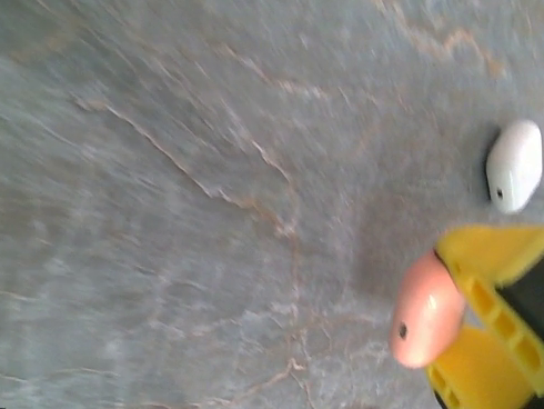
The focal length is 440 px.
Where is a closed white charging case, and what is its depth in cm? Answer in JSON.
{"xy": [515, 165], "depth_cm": 27.8}
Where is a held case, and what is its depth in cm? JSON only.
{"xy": [424, 309], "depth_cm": 17.8}
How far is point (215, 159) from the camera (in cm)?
14.4
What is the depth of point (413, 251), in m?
0.26
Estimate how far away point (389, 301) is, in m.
0.25
